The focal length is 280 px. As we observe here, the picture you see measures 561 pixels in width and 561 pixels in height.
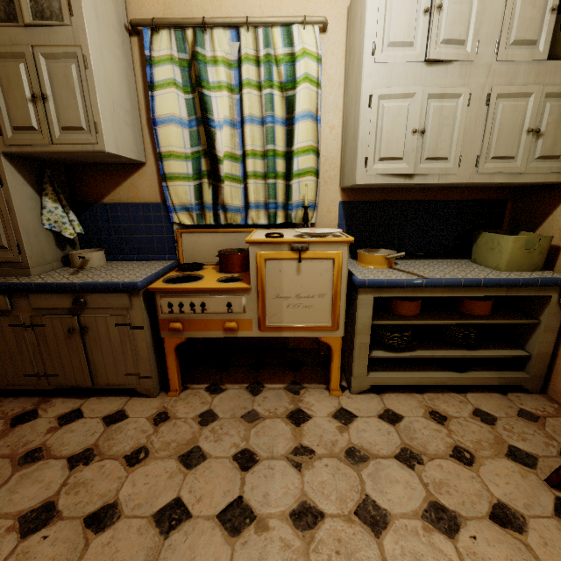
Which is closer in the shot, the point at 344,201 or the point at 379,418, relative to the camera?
the point at 379,418

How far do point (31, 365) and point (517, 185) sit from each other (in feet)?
11.4

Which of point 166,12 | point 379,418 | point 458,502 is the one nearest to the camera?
point 458,502

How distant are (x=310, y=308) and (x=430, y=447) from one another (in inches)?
38.2

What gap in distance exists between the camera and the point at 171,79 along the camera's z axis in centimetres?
188

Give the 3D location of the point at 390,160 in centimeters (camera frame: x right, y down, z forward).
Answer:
(64, -70, 163)

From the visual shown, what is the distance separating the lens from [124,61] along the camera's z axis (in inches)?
71.0

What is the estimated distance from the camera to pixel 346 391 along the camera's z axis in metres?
1.93

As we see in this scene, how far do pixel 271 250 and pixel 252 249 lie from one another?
0.11m

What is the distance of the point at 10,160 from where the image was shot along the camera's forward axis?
1671 millimetres

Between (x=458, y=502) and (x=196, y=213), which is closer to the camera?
(x=458, y=502)

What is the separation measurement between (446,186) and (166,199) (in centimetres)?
202

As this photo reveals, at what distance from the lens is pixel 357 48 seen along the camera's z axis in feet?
5.32

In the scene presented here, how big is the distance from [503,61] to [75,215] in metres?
2.93

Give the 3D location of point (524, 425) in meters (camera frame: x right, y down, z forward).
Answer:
(1.41, 0.84, 1.62)

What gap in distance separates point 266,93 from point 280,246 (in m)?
1.10

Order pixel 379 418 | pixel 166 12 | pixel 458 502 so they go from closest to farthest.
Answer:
pixel 458 502, pixel 379 418, pixel 166 12

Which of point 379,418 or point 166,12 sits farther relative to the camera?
point 166,12

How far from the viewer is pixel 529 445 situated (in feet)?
4.89

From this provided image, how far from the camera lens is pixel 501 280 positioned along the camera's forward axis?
1.64m

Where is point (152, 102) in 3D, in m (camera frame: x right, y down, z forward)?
(-0.88, -1.21, 1.92)

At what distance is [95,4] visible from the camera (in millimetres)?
1524

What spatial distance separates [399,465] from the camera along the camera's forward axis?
139 centimetres
